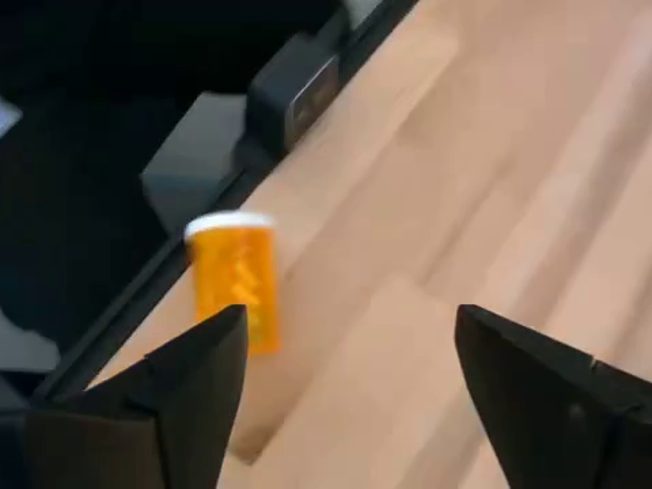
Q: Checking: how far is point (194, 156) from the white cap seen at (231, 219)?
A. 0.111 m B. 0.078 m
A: B.
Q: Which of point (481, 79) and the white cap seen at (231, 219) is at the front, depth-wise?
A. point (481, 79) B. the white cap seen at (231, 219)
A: B.
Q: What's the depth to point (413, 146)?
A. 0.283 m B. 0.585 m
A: A.
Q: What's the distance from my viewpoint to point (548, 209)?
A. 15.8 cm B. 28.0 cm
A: B.
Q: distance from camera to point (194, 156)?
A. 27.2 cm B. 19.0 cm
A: A.
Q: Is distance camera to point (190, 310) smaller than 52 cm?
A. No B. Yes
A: B.
